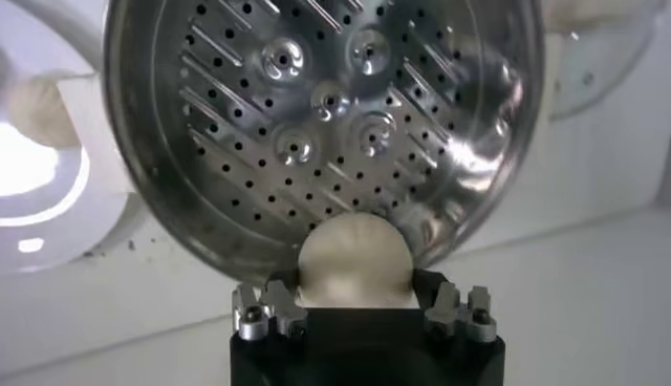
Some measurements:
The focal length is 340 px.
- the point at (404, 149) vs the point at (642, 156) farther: the point at (642, 156)
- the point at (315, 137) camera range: 290 millimetres
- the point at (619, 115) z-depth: 508 millimetres
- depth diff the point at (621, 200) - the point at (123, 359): 101 millimetres
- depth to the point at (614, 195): 570 millimetres
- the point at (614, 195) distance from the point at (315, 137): 560 millimetres
